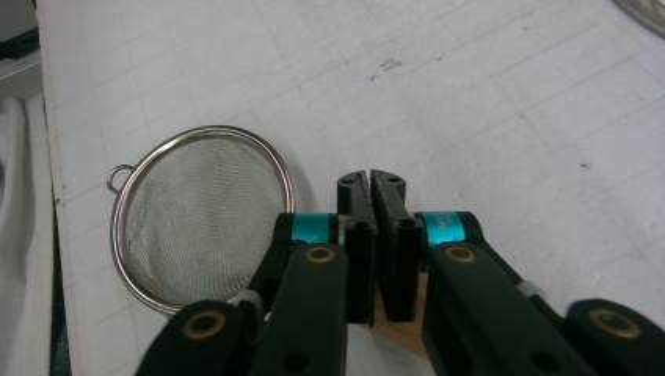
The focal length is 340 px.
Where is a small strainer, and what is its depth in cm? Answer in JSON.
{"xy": [204, 193], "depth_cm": 14.0}
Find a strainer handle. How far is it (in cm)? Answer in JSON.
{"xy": [121, 168], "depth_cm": 15.3}
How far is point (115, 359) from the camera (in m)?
0.12
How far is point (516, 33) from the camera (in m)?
0.14
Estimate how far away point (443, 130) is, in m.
0.13
